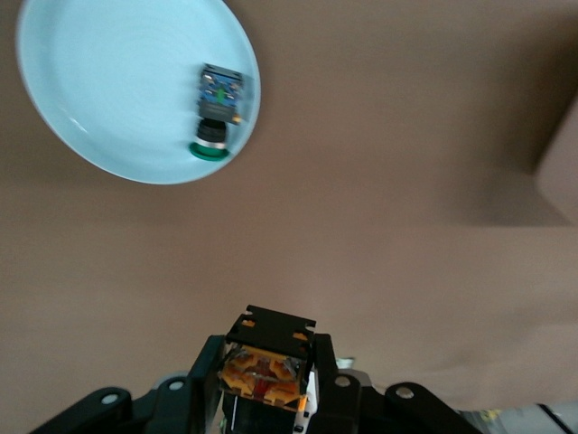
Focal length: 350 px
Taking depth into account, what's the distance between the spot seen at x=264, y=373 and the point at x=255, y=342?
Around 1.2 centimetres.

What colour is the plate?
Light blue

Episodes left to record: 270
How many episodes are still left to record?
270 episodes

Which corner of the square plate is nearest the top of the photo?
None, the plate is round

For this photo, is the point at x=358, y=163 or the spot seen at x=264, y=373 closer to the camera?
The spot seen at x=264, y=373.

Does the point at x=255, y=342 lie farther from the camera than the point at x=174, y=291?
No.

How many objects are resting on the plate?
One

